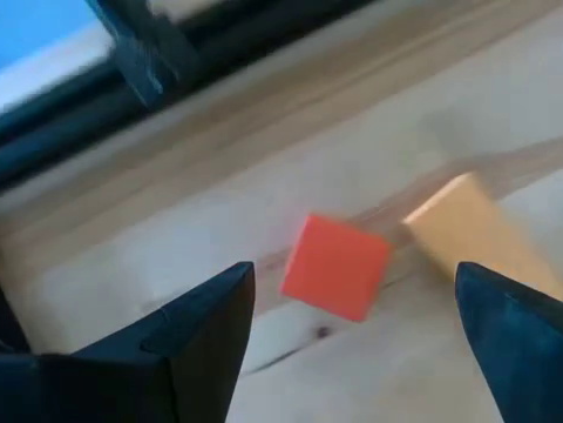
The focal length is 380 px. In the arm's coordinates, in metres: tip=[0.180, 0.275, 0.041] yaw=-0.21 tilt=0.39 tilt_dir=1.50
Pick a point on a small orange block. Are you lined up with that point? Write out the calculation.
Small orange block: at (339, 256)
Spot straight below the gripper: (357, 268)
Gap right in the image: about -0.007 m
Gap up in the image: about 0.005 m
Image right, in the arm's axes = (cos(yaw), sin(yaw)) = (cos(-0.21), sin(-0.21)) = (0.978, -0.208)
Image up, in the arm's axes = (-sin(yaw), cos(yaw)) = (0.208, 0.978)
Move = gap right * image right + gap up * image up = -0.007 * (0.978, -0.208) + 0.005 * (0.208, 0.978) = (-0.006, 0.006) m
Target = tip + move = (0.180, 0.275) + (-0.006, 0.006) = (0.174, 0.281) m
Length of the move = sqrt((-0.006)^2 + 0.006^2) = 0.008 m
Lined up (within 0.02 m)? 0.008 < 0.02, so yes
